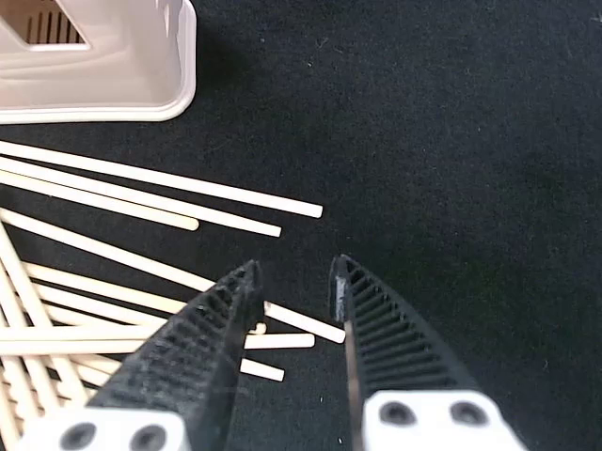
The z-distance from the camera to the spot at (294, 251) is 19.6 centimeters.
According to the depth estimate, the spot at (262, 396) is 18.7 centimeters from the camera.
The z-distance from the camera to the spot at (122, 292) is 19.1 centimeters.
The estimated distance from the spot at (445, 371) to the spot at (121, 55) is 15.1 centimeters.
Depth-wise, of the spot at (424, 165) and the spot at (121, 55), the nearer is the spot at (121, 55).
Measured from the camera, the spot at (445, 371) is 9.0 centimeters away.
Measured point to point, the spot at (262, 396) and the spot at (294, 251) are 6.5 centimeters apart.
